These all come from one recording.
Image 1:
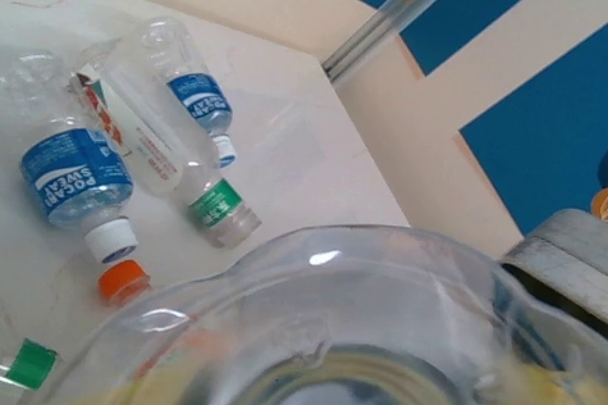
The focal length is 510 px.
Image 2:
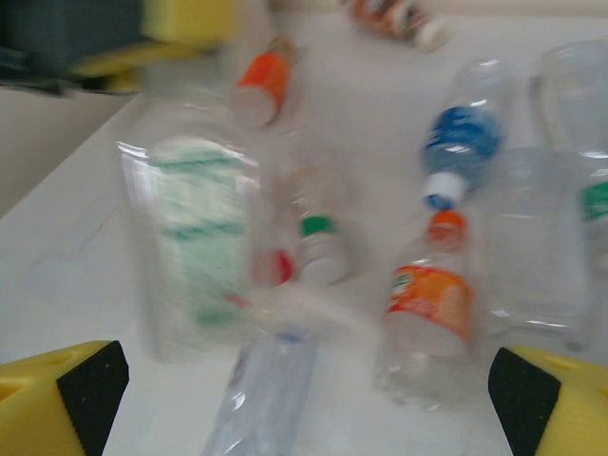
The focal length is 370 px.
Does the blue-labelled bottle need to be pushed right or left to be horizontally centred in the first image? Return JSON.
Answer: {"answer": "right"}
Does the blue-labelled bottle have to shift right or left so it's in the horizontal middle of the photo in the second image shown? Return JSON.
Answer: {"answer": "left"}
